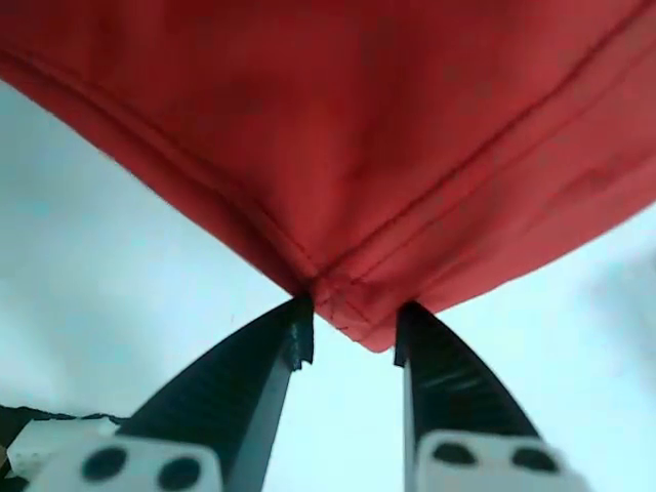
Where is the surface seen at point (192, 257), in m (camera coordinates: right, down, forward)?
(-0.048, 0.004, 0.153)

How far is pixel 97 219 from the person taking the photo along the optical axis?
150mm

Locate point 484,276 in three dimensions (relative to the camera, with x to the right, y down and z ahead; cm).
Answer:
(4.3, 0.9, 13.7)

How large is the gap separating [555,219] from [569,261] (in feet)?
0.052

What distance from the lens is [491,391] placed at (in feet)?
0.301

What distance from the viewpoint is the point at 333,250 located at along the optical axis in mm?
140

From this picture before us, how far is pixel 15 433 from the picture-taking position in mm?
230

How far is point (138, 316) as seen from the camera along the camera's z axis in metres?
0.172

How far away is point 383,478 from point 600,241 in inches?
5.57

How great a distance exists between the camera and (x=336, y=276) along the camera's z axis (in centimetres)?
14.3

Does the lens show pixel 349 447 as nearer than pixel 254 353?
No

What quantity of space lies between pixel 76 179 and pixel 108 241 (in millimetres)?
23

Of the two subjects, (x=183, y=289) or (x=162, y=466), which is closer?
(x=162, y=466)

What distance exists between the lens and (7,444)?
234 millimetres

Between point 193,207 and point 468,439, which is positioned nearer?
point 468,439

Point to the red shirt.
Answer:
(359,134)

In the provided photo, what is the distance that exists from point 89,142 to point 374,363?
0.116m

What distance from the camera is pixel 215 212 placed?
13.9cm
